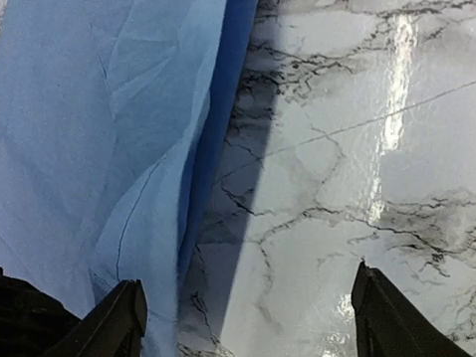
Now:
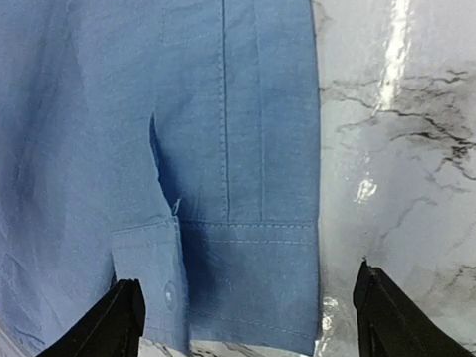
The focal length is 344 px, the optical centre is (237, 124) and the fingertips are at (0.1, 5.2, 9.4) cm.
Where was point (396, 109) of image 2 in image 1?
[392, 228]
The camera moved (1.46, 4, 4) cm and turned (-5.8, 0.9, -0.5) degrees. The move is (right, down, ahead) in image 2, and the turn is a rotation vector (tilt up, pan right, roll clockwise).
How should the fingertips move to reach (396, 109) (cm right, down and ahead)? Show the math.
Same point in image 1: (392, 228)
Lens distortion: too large to triangulate
Depth by eye ≈ 11.3 cm
Right of the camera ≈ 5.6 cm
Down from the camera ≈ -0.5 cm
From the fingertips = (right, down, depth) − fingertips = (5.6, -0.5, 11.3) − (0.1, 5.2, 9.4) = (5.5, -5.7, 1.9) cm
Between the fingers? no
